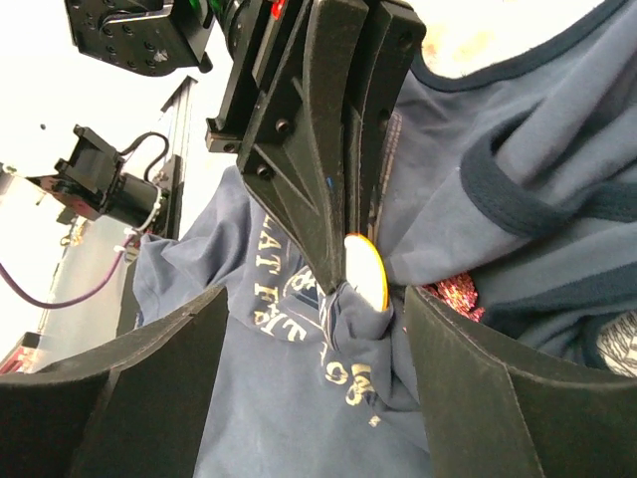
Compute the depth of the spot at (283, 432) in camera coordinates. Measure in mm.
Maybe 221 mm.
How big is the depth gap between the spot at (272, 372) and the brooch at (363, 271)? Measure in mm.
The gap is 81 mm.
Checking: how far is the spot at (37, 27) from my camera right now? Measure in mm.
Estimated at 616 mm.
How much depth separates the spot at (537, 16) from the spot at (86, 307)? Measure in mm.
400 mm more distance.
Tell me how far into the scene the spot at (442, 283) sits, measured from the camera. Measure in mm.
Depth: 170 mm.
